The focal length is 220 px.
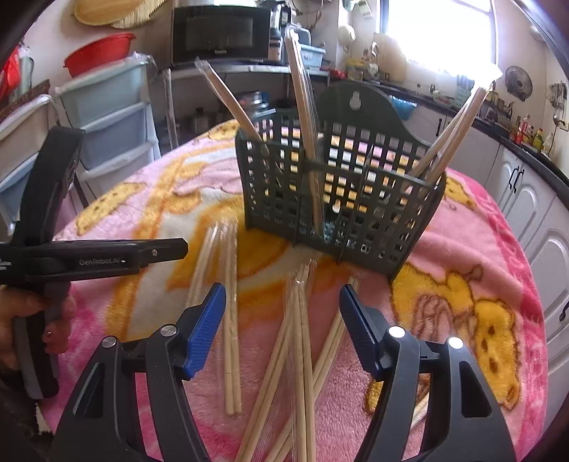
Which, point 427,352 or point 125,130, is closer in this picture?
point 427,352

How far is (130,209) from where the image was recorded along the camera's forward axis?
11.03 inches

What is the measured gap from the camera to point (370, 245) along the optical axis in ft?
0.620

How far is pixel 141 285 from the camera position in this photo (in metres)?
0.183

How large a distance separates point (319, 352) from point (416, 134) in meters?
1.478

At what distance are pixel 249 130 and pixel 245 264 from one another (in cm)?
12.4

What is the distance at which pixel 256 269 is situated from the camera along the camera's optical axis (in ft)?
0.672

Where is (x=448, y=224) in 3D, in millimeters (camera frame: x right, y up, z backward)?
(262, 15, -270)

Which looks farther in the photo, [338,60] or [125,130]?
[338,60]

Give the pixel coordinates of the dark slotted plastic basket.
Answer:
[341, 199]

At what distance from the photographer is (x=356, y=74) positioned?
1419 millimetres

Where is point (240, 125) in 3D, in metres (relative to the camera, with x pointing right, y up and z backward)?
(-0.035, 0.091, -0.166)

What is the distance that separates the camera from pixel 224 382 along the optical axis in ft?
0.407

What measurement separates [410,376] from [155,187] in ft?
1.311

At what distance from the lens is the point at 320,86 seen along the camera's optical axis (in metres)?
1.302

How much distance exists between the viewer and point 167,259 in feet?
0.562

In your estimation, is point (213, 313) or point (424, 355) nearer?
point (424, 355)

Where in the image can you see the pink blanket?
(529,370)

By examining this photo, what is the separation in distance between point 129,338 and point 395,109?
12.57 inches
